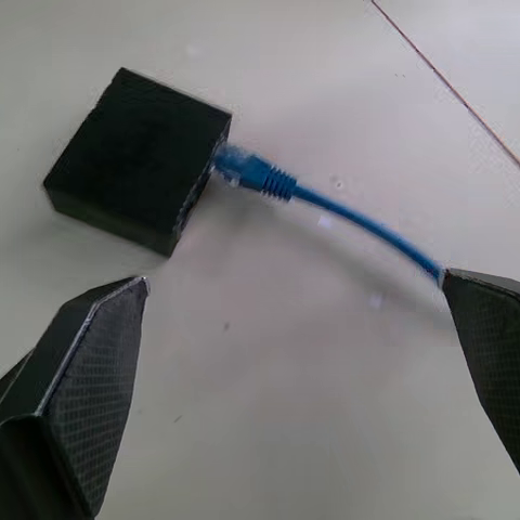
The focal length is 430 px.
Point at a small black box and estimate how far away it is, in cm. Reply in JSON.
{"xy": [131, 173], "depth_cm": 14.1}
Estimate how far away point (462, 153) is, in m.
0.20
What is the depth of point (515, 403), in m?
0.07
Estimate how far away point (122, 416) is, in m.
0.08
